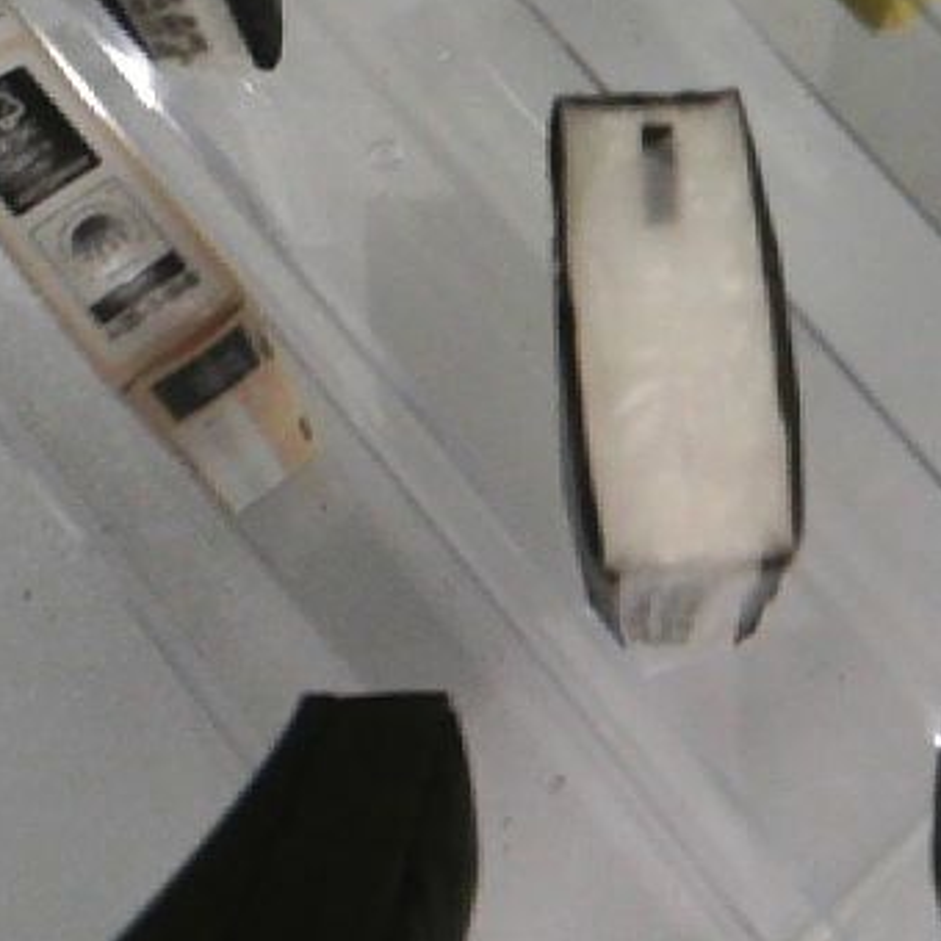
farther one between the tan carton and the tissue: the tan carton
longest side of the tissue: 6.7 cm
the tissue - width: 2.6 cm
